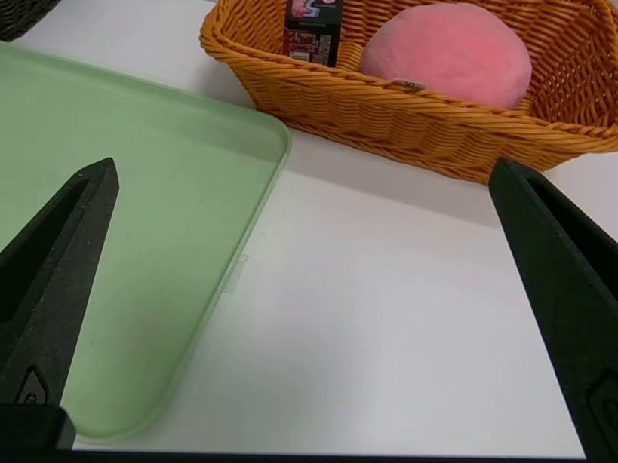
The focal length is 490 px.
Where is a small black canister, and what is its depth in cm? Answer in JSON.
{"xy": [312, 26], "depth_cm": 34.6}
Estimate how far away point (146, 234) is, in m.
0.338
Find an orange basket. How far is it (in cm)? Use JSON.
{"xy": [595, 33], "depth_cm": 37.9}
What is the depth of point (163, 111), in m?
0.417
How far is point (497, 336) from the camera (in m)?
0.298
